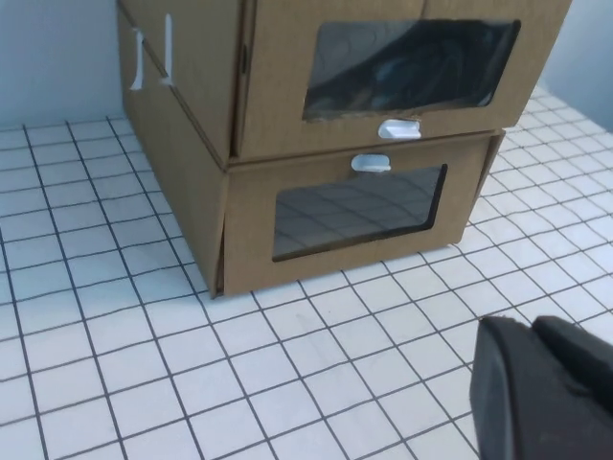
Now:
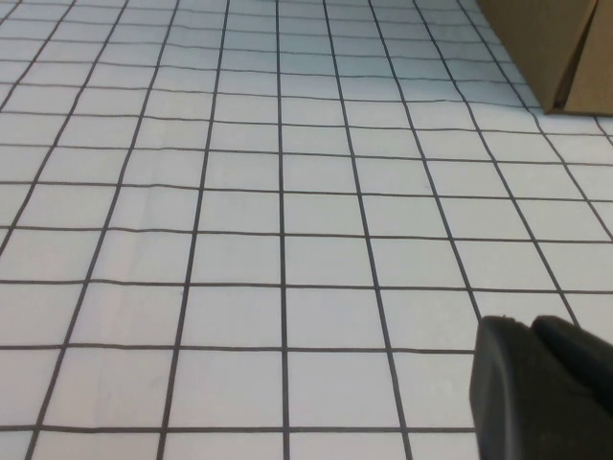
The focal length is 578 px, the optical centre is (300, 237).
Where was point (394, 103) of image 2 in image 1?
[73, 326]
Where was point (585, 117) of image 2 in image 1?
[244, 294]
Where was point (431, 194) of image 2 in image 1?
[114, 439]
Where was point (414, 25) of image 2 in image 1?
[89, 204]
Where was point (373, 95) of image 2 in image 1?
[51, 320]
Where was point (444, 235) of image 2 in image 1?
out of view
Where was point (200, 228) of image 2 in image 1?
out of view
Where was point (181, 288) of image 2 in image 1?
out of view
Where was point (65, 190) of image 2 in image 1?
out of view
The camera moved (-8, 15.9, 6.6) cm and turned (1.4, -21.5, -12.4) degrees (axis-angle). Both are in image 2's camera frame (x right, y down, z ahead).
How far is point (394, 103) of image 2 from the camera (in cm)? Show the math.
In image 1: (73, 326)
Lens distortion: small
With the camera's turn undone = (73, 326) rotated by (-1.4, 21.5, 12.4) degrees = (285, 309)
Disparity in y = 309 - 103 = 206 px
Pixels from centre = 309 - 237 = 72 px
Depth = (focal length × move down - pixels from centre × move ahead) / disparity = (578 × 15.9 - 72 × 6.6) / 206 = (9190.2 - 475.2) / 206 = 8715 / 206 = 42.3 cm
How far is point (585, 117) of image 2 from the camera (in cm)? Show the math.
In image 1: (244, 294)
Lens distortion: small
With the camera's turn undone = (244, 294) rotated by (-1.4, 21.5, 12.4) degrees = (451, 321)
Disparity in y = 321 - 117 = 204 px
Pixels from centre = 321 - 237 = 84 px
Depth = (focal length × move down - pixels from centre × move ahead) / disparity = (578 × 15.9 - 84 × 6.6) / 204 = (9190.2 - 554.4) / 204 = 8635.8 / 204 = 42.3 cm
